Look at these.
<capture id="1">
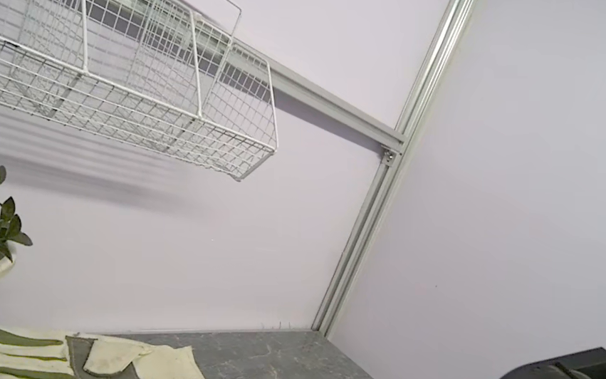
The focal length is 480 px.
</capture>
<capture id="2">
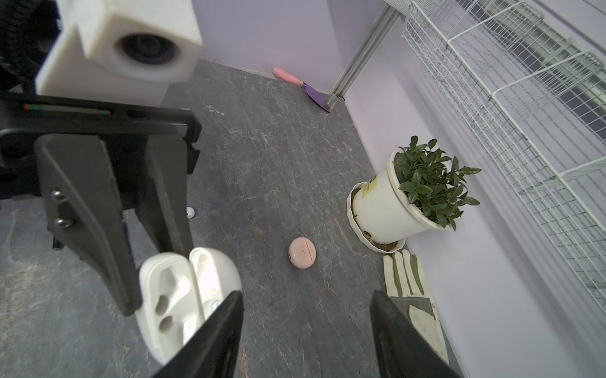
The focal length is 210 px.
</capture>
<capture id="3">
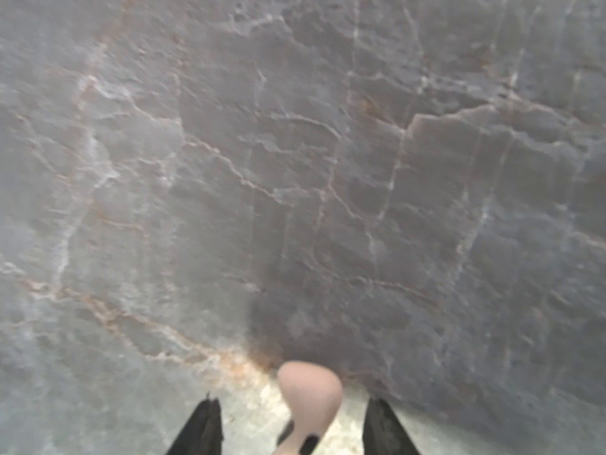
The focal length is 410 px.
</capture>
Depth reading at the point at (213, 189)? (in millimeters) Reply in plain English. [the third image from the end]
Looks like 724 mm.

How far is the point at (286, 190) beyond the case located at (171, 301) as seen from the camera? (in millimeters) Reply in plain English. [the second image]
Depth difference is 333 mm.

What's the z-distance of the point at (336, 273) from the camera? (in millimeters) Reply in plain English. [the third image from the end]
Maybe 995 mm.

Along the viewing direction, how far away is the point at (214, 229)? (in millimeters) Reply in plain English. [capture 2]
Roughly 333 mm from the viewpoint.

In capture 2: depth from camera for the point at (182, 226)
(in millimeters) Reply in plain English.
118 mm, roughly.

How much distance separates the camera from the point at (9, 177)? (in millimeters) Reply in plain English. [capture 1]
Approximately 538 mm.

